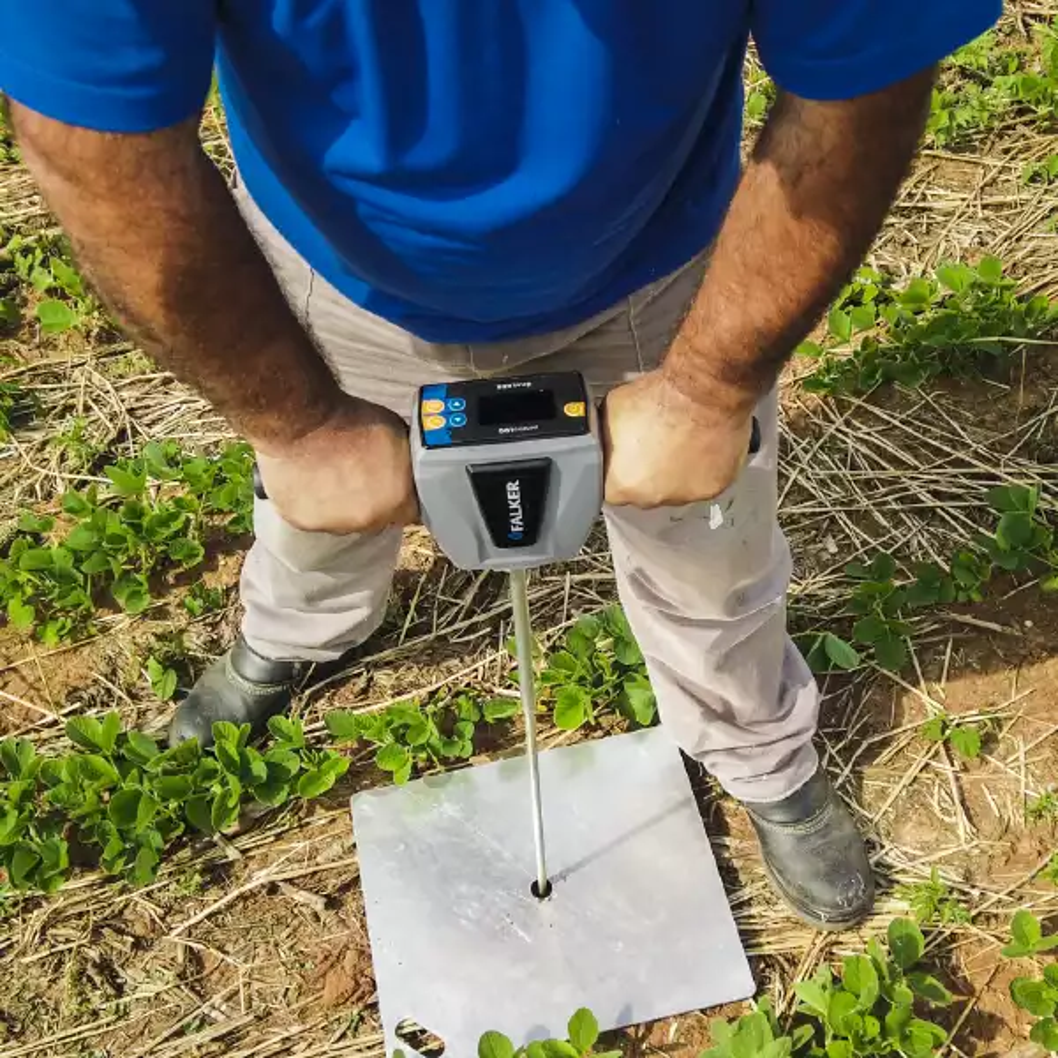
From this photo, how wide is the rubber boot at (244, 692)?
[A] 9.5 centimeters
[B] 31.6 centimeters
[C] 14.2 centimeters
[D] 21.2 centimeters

[A] 9.5 centimeters

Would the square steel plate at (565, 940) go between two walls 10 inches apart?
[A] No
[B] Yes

[A] No

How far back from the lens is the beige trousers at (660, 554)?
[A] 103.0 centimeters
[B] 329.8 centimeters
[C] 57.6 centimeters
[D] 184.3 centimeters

[D] 184.3 centimeters

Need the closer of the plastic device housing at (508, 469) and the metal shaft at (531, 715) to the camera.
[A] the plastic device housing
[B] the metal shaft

[A] the plastic device housing

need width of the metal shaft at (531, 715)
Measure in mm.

9 millimeters

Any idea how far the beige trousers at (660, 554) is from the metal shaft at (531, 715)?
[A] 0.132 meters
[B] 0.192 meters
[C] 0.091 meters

[B] 0.192 meters

